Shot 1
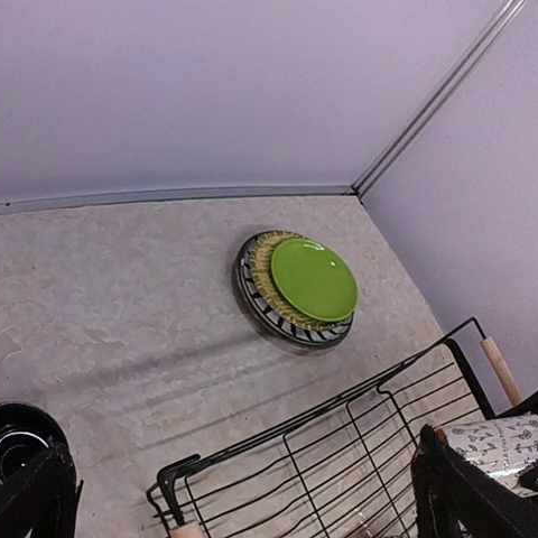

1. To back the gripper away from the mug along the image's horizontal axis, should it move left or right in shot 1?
Right.
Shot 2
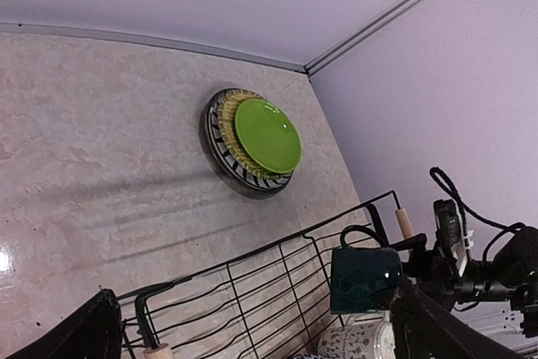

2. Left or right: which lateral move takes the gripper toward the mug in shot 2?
Right.
